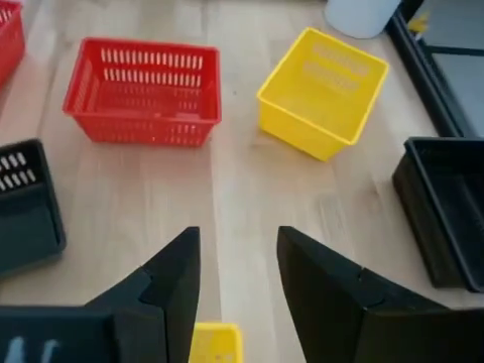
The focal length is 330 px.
> If I pad the canvas so the black basket at pixel (460,180) ends up centred, which side needs the extra padding, left or right?
Right
> If a marble started at the yellow basket at pixel (321,89) and rolled straight toward the left edge of the photo, would it cross the photo's centre line?
Yes
